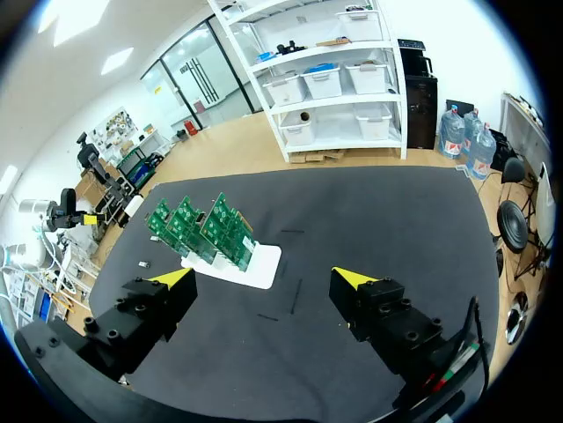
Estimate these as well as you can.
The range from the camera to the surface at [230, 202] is 0.469 m.
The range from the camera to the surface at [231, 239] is 0.254 m.
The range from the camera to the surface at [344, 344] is 0.177 m.
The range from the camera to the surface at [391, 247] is 0.240 m.
